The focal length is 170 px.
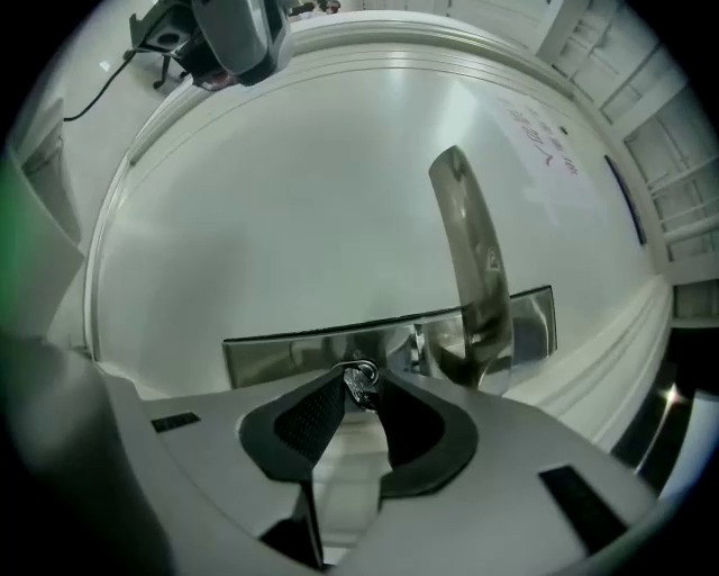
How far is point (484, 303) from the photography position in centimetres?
6.6

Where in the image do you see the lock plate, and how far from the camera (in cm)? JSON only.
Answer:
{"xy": [285, 358], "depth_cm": 13.0}

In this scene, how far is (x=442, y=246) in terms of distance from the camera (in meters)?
0.138

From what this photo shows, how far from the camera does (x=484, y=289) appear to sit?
0.217ft

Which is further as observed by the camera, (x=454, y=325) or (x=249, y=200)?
(x=249, y=200)

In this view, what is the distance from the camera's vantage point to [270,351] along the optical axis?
0.132m

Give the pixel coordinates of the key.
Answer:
(361, 383)

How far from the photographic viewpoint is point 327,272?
0.466 feet

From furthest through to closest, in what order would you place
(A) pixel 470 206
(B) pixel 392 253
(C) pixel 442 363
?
(B) pixel 392 253 > (C) pixel 442 363 > (A) pixel 470 206

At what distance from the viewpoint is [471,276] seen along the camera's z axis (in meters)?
0.072

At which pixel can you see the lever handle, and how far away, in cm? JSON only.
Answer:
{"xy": [473, 260], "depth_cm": 7.0}

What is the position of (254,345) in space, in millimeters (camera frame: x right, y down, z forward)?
(-97, 54, 135)

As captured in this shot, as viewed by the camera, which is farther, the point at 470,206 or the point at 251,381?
the point at 251,381

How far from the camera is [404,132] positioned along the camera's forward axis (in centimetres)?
15.3

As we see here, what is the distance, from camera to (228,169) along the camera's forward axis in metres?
0.167

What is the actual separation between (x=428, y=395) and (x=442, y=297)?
0.276ft

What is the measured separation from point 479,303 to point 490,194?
14.9 cm

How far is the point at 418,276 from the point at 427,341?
53mm

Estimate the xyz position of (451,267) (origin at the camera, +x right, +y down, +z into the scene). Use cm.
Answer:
(7.7, -1.7, 13.5)

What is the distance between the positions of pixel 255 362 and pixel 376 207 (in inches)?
7.06
